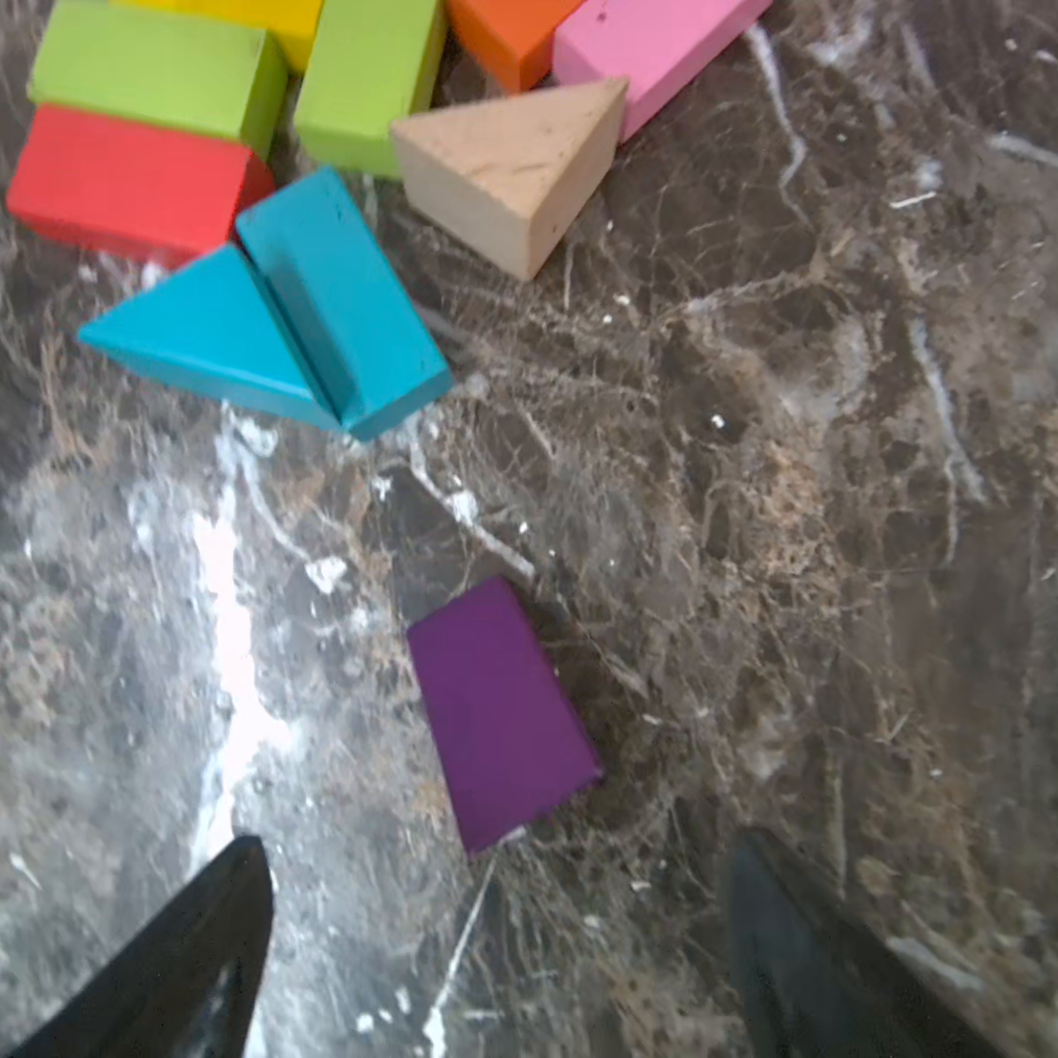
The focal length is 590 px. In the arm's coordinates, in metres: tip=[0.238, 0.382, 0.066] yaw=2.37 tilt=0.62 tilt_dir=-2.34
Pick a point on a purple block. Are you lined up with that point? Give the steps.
Purple block: pixel (500, 711)
Spot straight below the gripper: (504, 838)
Error right in the picture ≈ -0.002 m
Error up in the picture ≈ 0.019 m
Picture right, in the arm's axes = (cos(yaw), sin(yaw)) = (cos(2.37), sin(2.37)) = (-0.717, 0.697)
Picture up, in the arm's axes = (-sin(yaw), cos(yaw)) = (-0.697, -0.717)
Move = error right × picture right + error up × picture up = -0.002 × (-0.717, 0.697) + 0.019 × (-0.697, -0.717) = (-0.012, -0.015) m
Goal = tip + move = (0.238, 0.382) + (-0.012, -0.015) = (0.226, 0.367) m
Distance to move = √((-0.012)² + (-0.015)²) = 0.019 m
Lined up (within 0.02 m)? 0.019 < 0.02, so yes
